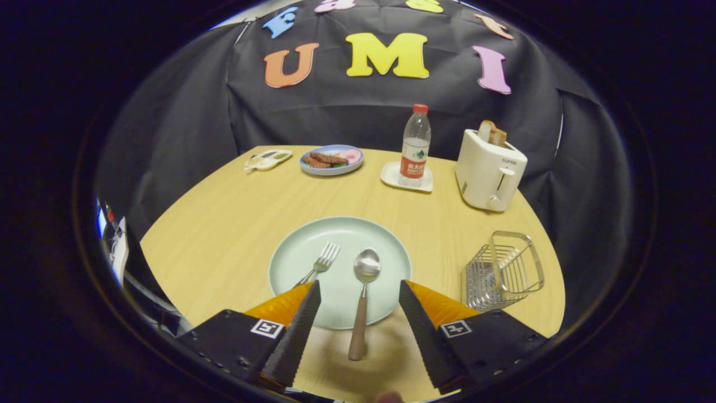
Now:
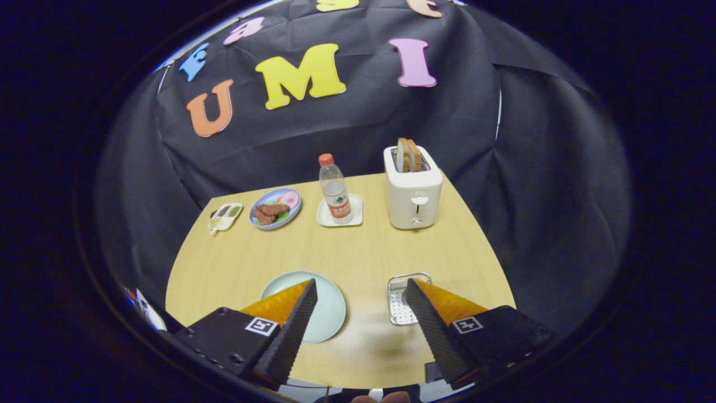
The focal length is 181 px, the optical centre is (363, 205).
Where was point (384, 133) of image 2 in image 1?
[455, 125]
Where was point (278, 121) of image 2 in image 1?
[355, 88]
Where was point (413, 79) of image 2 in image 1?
[491, 83]
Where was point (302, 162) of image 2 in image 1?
[367, 132]
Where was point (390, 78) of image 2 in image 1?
[471, 77]
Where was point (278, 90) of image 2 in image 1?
[364, 61]
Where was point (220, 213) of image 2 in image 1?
[263, 156]
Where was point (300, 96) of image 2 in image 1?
[383, 71]
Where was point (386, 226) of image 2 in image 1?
[456, 202]
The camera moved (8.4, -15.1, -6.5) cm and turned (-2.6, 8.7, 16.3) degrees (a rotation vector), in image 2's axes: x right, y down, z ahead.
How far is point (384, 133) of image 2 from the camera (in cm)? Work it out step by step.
In image 1: (455, 125)
Lens distortion: too large to triangulate
Depth ≈ 68.4 cm
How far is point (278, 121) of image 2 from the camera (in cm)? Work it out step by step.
In image 1: (355, 88)
Lens distortion: too large to triangulate
Depth ≈ 61.0 cm
